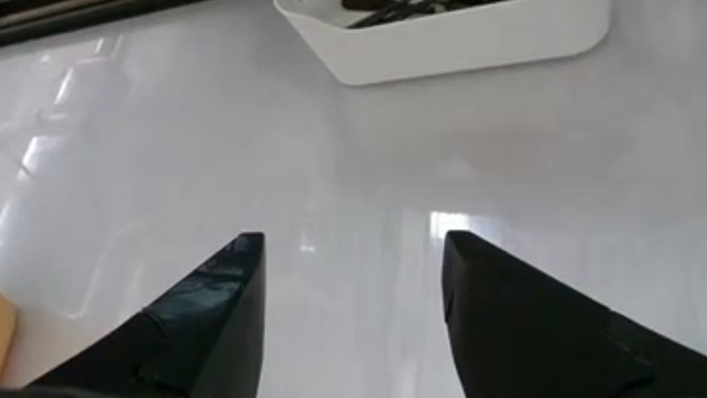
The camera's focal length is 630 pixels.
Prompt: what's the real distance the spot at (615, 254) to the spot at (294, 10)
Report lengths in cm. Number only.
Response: 23.8

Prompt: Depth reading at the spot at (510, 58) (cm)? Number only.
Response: 39.4

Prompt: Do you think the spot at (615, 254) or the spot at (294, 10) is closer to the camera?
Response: spot at (615, 254)

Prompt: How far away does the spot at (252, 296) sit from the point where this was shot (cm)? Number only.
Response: 8.7

